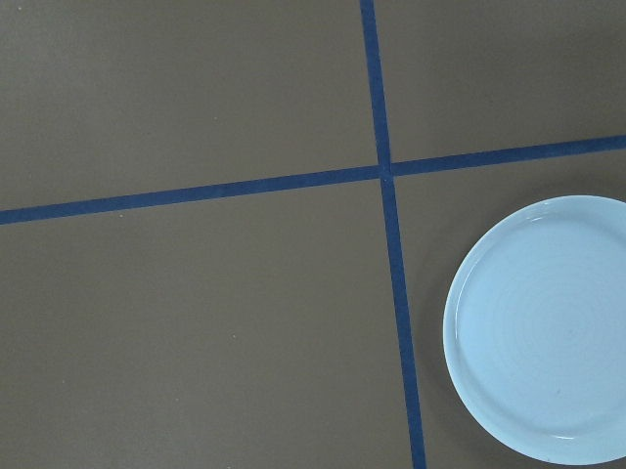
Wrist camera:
- For this image, is the spot at x=529, y=72 less than 80cm away from the camera?
- Yes
- What's the spatial distance between the spot at x=529, y=72 and the spot at x=103, y=116?
- 31.6cm
- How far is the spot at x=539, y=266 from the spot at x=421, y=136?
- 12.7cm
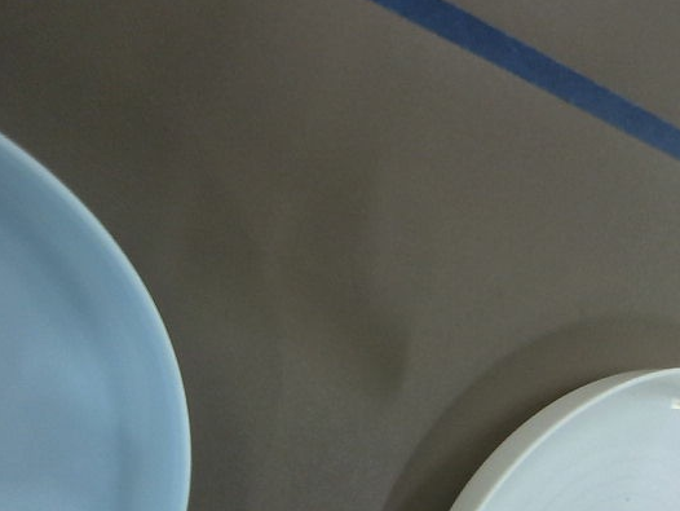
- For this image, is the spot at x=489, y=161 less than 10cm away from the camera?
- No
- What's the spatial distance between the spot at x=255, y=357 and the spot at x=557, y=476?
- 11.5cm
- How far is the spot at x=273, y=170 from the spot at x=219, y=159?
- 1.4cm
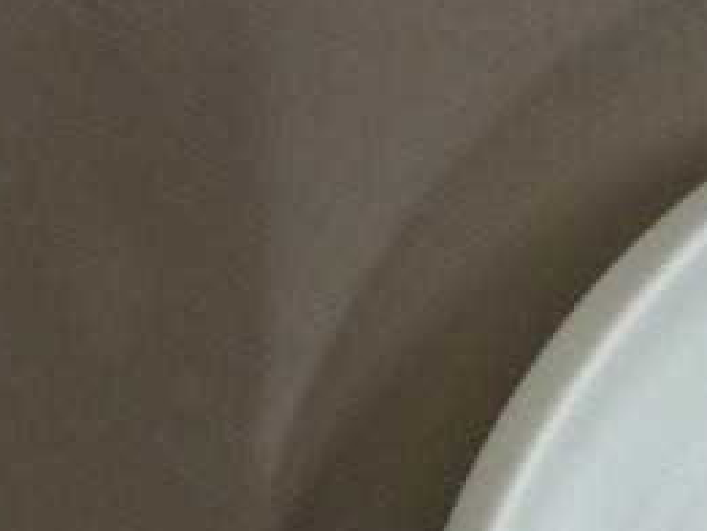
- For this image, is the spot at x=613, y=185 less than 8cm away from the camera?
- No
- What's the spatial distance between the spot at x=651, y=14 and the spot at x=66, y=448?
- 8.6cm
- How far is the spot at x=545, y=50 from the spot at x=350, y=494?
- 5.8cm
